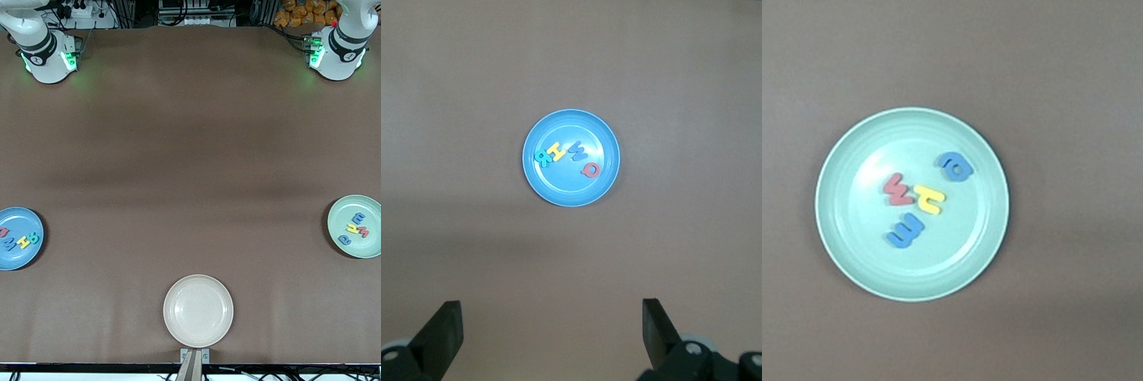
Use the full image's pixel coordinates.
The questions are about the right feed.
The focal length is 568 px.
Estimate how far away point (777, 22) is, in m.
0.59
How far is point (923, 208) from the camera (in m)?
0.60
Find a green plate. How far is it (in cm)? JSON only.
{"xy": [949, 267], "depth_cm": 60.6}
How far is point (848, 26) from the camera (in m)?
0.59
